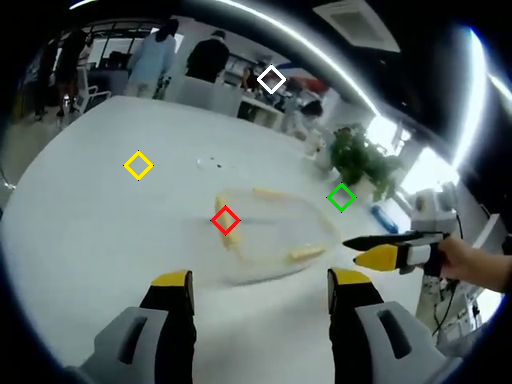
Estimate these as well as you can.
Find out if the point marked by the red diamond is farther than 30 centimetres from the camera no
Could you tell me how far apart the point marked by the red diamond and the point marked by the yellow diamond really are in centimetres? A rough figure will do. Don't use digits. twenty-four centimetres
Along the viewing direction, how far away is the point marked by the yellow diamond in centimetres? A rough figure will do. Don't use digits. twenty-seven centimetres
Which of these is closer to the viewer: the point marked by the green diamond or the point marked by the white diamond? the point marked by the green diamond
